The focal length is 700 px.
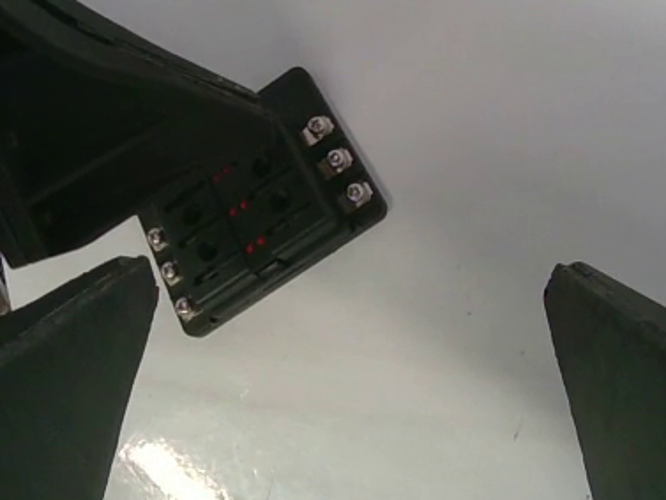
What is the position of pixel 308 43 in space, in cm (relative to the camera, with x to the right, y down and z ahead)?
(-1.0, -8.0, 26.4)

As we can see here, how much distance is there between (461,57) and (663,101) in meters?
0.069

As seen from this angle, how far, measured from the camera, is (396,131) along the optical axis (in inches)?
9.56

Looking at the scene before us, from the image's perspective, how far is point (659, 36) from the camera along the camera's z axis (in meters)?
0.215

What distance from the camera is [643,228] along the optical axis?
0.674 ft

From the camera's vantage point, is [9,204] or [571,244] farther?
[571,244]

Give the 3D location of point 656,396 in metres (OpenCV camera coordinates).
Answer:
(0.046, 0.021, 0.098)

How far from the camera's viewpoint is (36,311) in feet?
0.361

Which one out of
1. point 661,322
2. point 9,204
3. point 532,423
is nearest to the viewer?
point 661,322

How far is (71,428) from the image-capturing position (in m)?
0.113

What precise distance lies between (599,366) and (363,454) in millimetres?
119

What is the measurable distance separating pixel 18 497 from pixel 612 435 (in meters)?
0.090

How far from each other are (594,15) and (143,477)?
0.730ft

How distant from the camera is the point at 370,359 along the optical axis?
9.05 inches

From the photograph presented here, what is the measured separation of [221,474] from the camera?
241mm

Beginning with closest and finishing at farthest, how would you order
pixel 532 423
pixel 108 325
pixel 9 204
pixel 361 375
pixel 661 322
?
1. pixel 661 322
2. pixel 108 325
3. pixel 9 204
4. pixel 532 423
5. pixel 361 375

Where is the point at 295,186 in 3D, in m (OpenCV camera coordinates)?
(-0.012, -0.021, 0.230)

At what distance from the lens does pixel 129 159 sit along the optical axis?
201 millimetres

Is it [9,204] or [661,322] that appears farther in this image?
[9,204]

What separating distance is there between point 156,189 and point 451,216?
0.310ft

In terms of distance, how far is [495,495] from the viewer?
0.680 ft

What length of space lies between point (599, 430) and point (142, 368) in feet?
0.599

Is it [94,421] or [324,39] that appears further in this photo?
[324,39]
